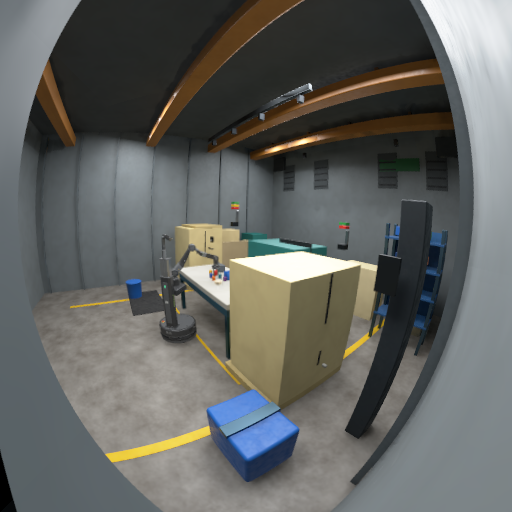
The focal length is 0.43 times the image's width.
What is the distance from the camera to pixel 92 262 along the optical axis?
4.504 meters

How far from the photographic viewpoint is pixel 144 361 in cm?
234.1

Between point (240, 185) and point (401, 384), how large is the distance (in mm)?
6471

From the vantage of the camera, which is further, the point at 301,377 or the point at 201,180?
the point at 201,180

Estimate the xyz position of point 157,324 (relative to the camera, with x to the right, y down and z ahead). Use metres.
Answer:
(-1.648, 1.146, 3.325)

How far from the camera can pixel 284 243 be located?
350.6cm

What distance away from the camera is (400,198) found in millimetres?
4044

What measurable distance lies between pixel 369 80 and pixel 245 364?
375.3 cm

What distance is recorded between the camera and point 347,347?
9.300 feet

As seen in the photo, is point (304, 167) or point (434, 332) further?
point (304, 167)

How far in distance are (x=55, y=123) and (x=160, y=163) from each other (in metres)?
3.052

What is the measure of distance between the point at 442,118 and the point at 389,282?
3600mm

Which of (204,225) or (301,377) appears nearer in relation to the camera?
(301,377)

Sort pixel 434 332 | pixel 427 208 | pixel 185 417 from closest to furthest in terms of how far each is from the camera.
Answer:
pixel 427 208 < pixel 185 417 < pixel 434 332

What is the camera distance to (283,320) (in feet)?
5.198

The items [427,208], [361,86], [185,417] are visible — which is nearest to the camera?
[427,208]

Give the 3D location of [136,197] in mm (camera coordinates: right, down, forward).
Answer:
(-3053, -1495, 4942)

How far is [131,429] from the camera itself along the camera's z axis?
1314 millimetres

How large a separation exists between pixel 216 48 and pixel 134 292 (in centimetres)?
454.3

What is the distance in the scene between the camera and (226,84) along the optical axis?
2823 mm

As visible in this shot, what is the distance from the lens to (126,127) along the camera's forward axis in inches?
160.62

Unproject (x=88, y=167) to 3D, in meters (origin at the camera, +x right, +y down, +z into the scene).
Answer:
(-4.104, -2.169, 4.014)

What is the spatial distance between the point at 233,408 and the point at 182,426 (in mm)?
662
